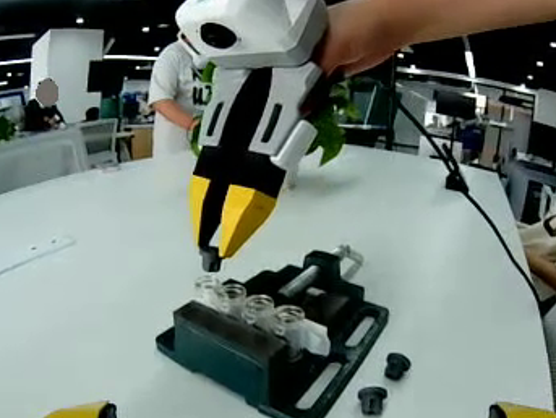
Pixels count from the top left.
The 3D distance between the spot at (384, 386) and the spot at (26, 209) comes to 76.3 centimeters.
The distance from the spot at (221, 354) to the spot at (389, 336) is 14.7 centimeters.
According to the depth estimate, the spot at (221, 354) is 19.0 centimeters from the camera.
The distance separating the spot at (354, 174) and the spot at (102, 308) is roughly 84.5 centimeters.
